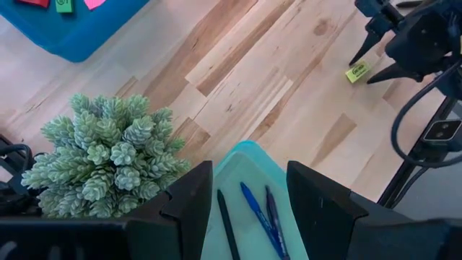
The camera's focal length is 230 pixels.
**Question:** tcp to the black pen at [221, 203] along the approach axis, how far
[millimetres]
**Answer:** 187 millimetres

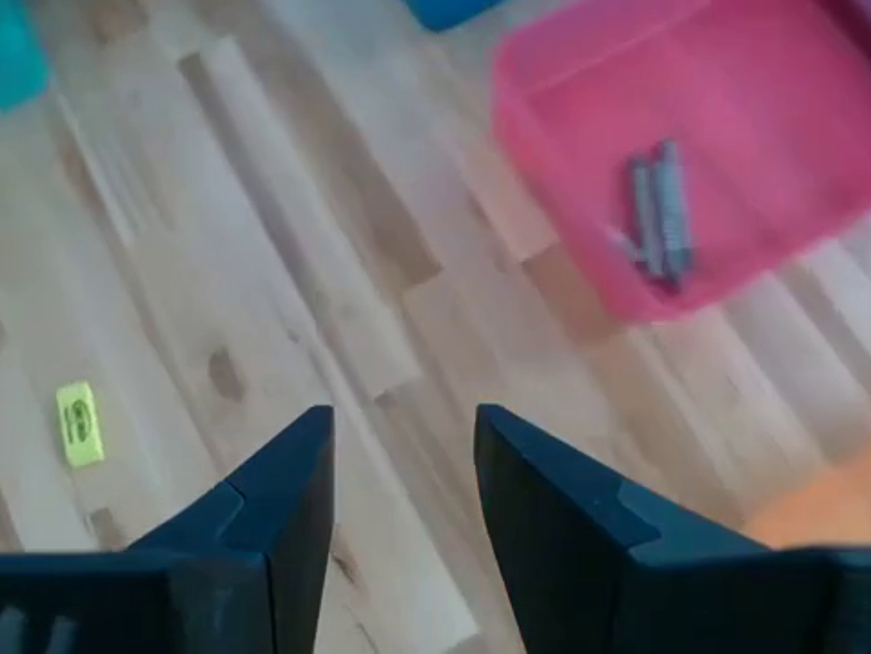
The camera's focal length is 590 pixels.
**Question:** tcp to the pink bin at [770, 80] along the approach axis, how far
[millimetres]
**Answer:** 329 millimetres

